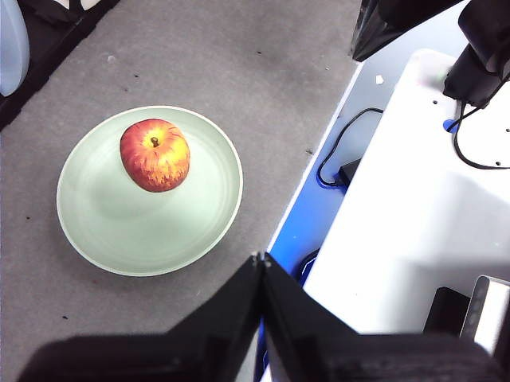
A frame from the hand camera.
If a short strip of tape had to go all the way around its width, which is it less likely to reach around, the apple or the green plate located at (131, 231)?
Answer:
the green plate
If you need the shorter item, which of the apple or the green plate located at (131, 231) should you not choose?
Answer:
the green plate
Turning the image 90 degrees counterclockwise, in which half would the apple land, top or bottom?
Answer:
bottom
